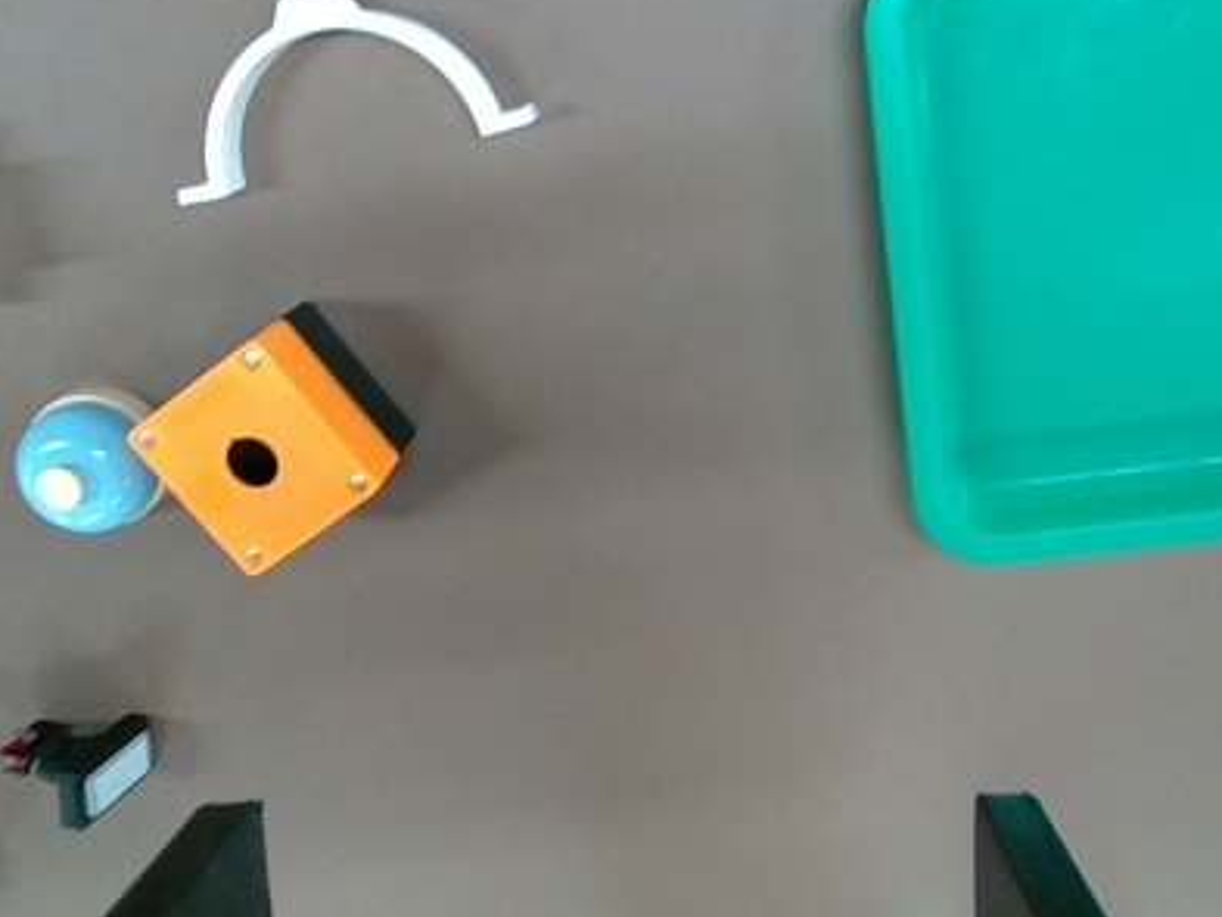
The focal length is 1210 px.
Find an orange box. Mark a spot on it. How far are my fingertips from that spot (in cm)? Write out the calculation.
Where the fingertips would meet: at (621, 819), depth ≈ 16.4 cm
Orange box: at (281, 439), depth ≈ 47.5 cm
Ahead = object depth − fingertip depth = 47.5 − 16.4 = 31.1 cm
Right of the fingertips ≈ -15.5 cm
Down from the fingertips ≈ -3.7 cm
Straight-line distance = √(ahead² + right² + down²) = √(31.1² + (-15.5)² + (-3.7)²) = 34.9 cm
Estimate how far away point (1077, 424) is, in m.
0.525
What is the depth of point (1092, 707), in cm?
57.1
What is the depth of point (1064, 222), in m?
0.498
